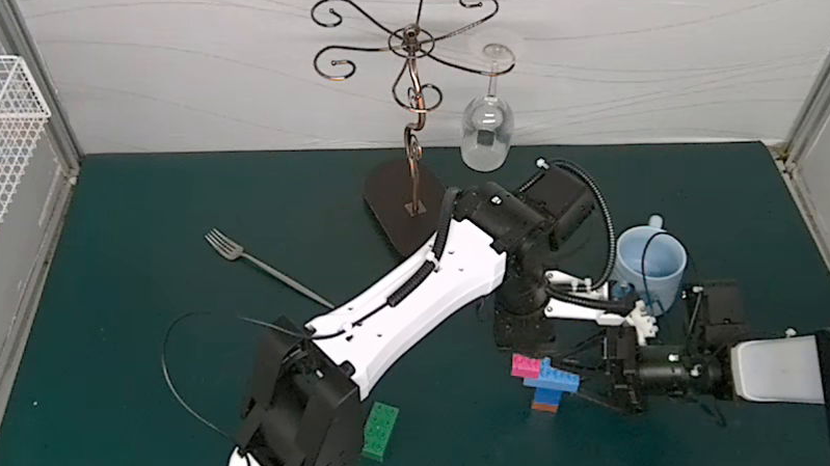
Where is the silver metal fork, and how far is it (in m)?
(224, 245), 1.133 m
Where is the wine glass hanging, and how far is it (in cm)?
(488, 130), 100.3 cm
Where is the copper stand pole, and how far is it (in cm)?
(411, 47), 91.6 cm
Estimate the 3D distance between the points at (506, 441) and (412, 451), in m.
0.117
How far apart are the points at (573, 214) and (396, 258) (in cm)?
40.5
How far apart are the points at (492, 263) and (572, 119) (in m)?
0.634
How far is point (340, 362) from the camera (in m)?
0.579
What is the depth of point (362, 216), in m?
1.176
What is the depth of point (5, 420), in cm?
94.9
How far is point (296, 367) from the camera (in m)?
0.618
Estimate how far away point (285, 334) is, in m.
0.589
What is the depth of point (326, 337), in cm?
59.3
